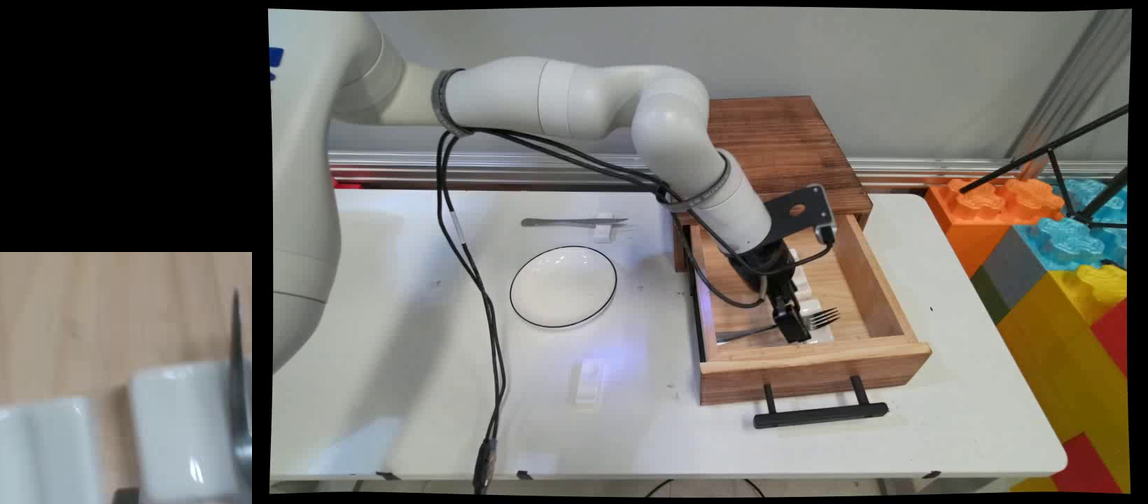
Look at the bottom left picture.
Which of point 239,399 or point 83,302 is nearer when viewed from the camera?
point 239,399

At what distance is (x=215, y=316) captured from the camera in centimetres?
25.6

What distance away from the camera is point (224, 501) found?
0.241 m

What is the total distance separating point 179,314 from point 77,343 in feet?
0.124

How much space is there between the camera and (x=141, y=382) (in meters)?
0.231

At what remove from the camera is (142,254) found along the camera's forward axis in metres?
0.261

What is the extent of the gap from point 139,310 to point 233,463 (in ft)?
0.218

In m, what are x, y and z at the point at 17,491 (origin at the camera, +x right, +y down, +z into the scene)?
(-0.034, 0.035, 0.226)

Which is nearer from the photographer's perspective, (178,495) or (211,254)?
(178,495)

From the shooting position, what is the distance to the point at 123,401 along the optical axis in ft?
0.820

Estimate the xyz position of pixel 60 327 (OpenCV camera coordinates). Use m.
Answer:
(-0.023, -0.018, 0.255)

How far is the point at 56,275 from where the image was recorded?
10.19 inches

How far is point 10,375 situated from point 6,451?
34 mm

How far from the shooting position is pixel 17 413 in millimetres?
228

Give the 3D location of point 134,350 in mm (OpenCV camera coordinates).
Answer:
(3, -10, 254)

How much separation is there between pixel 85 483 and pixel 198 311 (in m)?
0.075

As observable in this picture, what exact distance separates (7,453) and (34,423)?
0.013m

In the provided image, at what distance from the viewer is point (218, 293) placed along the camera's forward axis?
0.844 feet

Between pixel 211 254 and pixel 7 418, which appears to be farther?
pixel 211 254

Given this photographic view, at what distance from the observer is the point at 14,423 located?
0.228 meters
